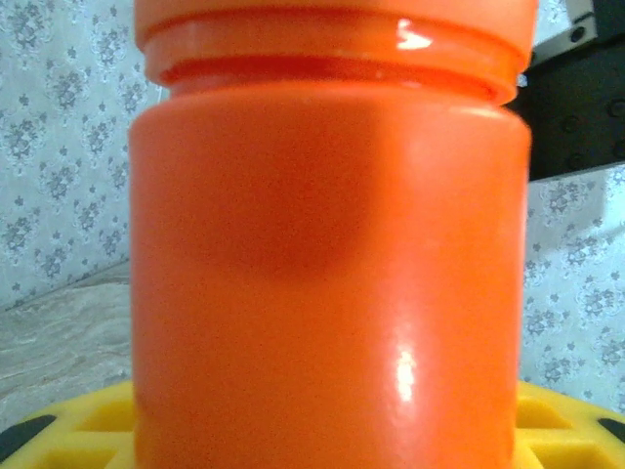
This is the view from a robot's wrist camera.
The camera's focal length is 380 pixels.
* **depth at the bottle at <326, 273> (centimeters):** 4.3
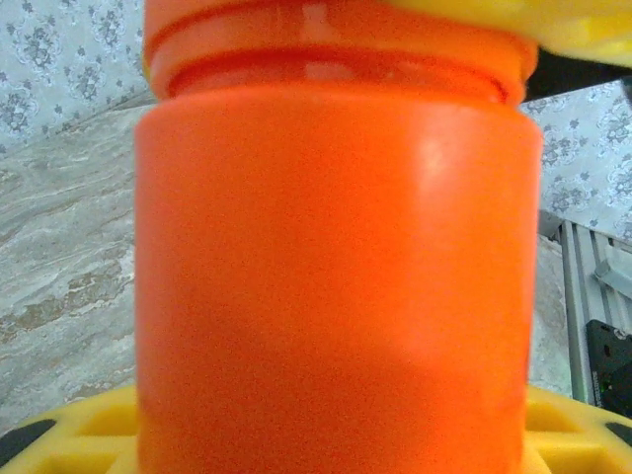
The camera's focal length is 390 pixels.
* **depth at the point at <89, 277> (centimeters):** 38.1
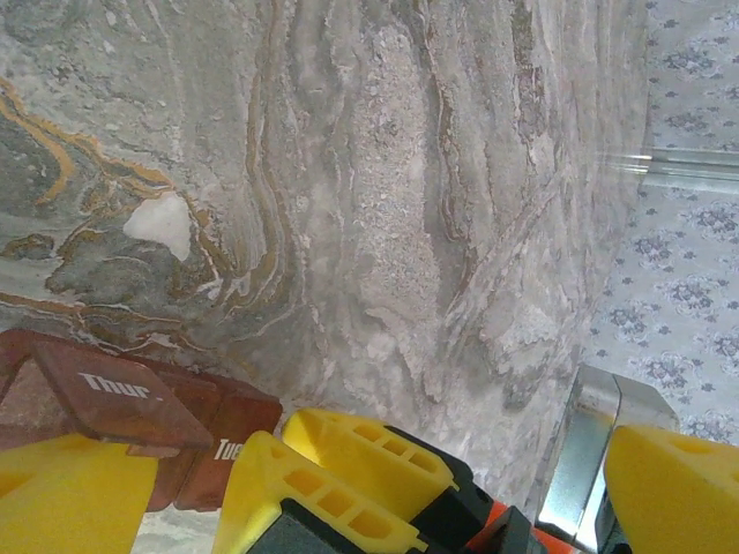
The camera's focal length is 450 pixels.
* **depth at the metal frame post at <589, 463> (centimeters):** 11.0
